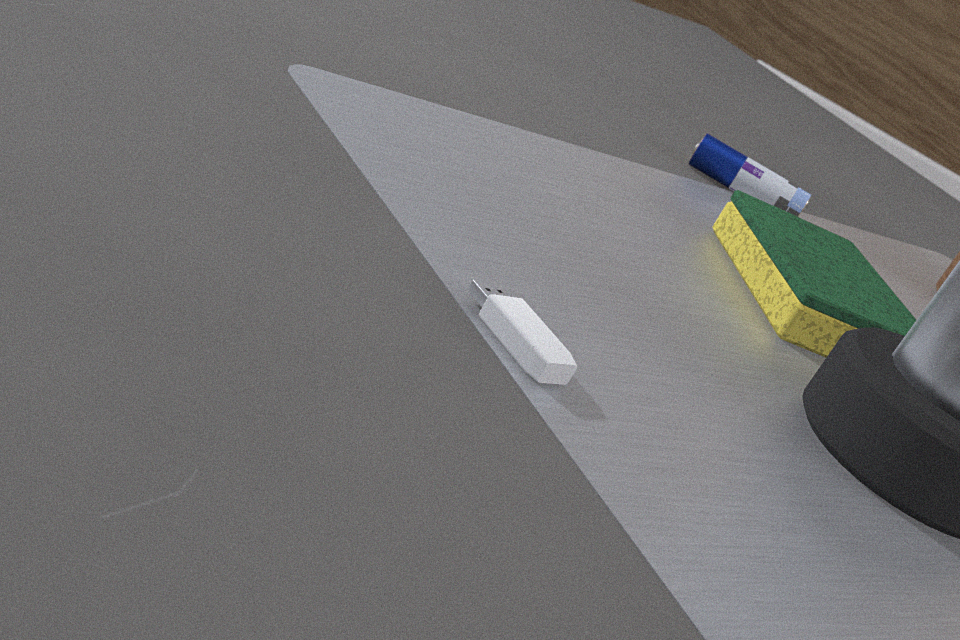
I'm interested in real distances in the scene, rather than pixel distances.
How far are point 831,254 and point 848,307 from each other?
0.072 meters

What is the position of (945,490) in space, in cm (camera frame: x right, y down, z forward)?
(16.2, 5.9, 44.2)

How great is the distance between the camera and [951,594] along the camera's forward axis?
41.3 centimetres

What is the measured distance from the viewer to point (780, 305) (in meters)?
0.557

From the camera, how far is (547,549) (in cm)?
32.4

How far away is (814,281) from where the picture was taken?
56.0 centimetres

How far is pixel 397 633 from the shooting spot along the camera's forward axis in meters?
0.269

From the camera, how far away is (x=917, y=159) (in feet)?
5.878

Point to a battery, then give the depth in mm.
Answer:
(746,175), 726 mm

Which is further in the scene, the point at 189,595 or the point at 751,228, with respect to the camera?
the point at 751,228

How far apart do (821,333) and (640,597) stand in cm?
25.8

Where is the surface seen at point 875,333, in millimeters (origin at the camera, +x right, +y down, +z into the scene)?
(155, 5, 497)

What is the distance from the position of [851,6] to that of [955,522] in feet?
12.039

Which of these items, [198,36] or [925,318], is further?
[198,36]

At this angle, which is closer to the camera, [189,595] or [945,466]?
[189,595]

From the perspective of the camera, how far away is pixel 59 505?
254 millimetres

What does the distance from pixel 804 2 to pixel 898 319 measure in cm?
367.8

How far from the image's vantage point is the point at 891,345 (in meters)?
0.493
